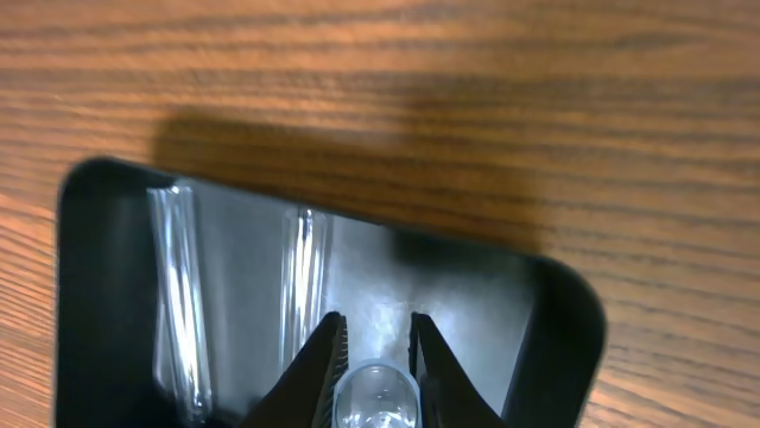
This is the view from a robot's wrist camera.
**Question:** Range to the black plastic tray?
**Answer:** Roughly 15.1cm

